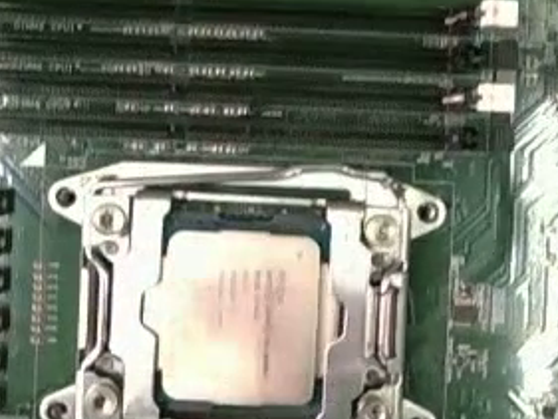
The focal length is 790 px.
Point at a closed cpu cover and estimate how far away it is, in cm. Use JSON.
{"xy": [374, 306], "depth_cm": 19.9}
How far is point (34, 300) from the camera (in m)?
0.205
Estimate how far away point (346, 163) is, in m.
0.204
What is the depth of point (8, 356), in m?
0.205
